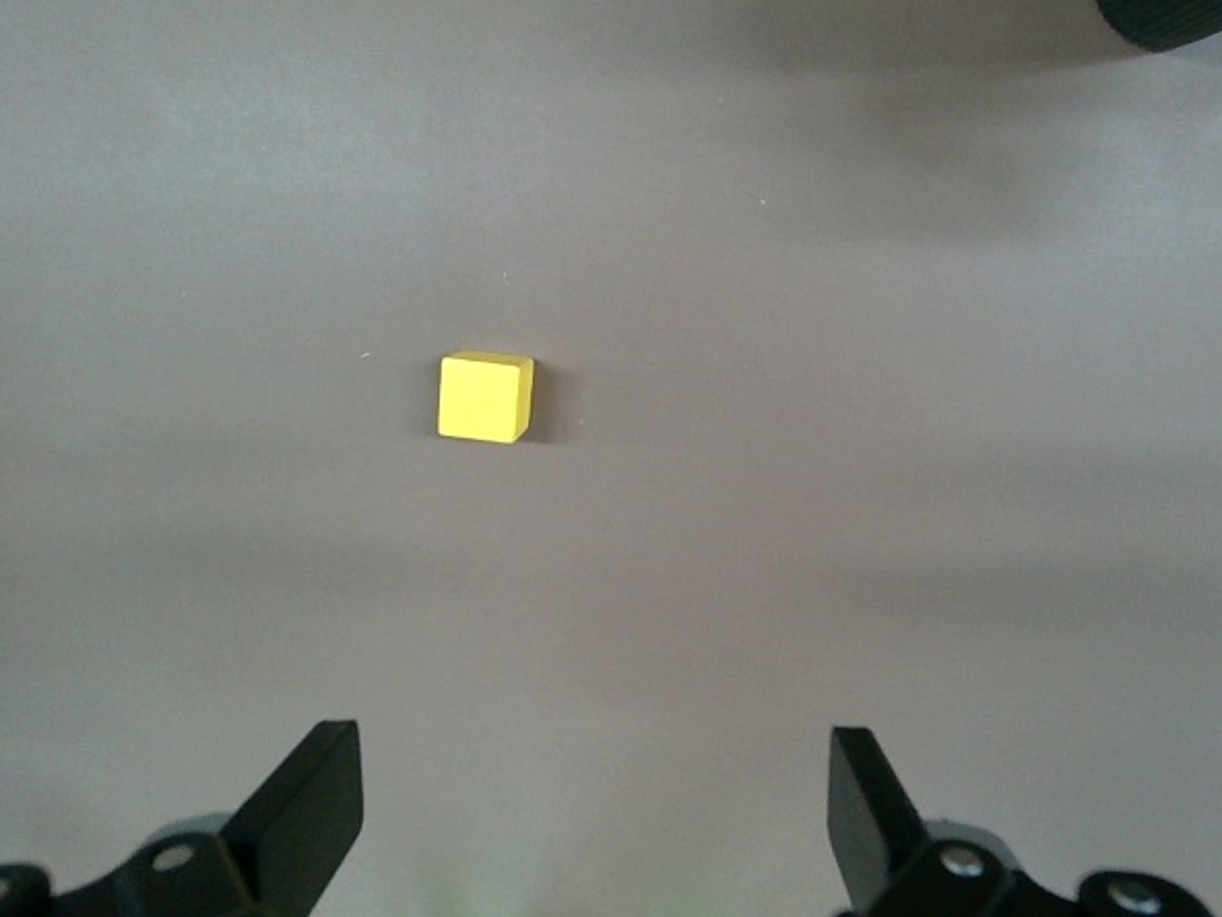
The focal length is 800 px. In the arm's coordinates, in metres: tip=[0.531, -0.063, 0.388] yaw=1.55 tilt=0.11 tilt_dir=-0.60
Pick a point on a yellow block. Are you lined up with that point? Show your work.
Yellow block: pixel (481, 385)
Where the gripper would land: (668, 424)
Offset right in the image ≈ -0.114 m
Offset up in the image ≈ 0.033 m
Image right, in the arm's axes = (cos(yaw), sin(yaw)) = (cos(1.55), sin(1.55)) = (0.021, 1.000)
Image up, in the arm's axes = (-sin(yaw), cos(yaw)) = (-1.000, 0.021)
Move = offset right × image right + offset up × image up = -0.114 × (0.021, 1.000) + 0.033 × (-1.000, 0.021) = (-0.035, -0.113) m
New position = tip + move = (0.531, -0.063) + (-0.035, -0.113) = (0.496, -0.176) m
Length of the move = √((-0.035)² + (-0.113)²) = 0.118 m
Lined up (within 0.02 m)? 0.118 ≥ 0.02, so no
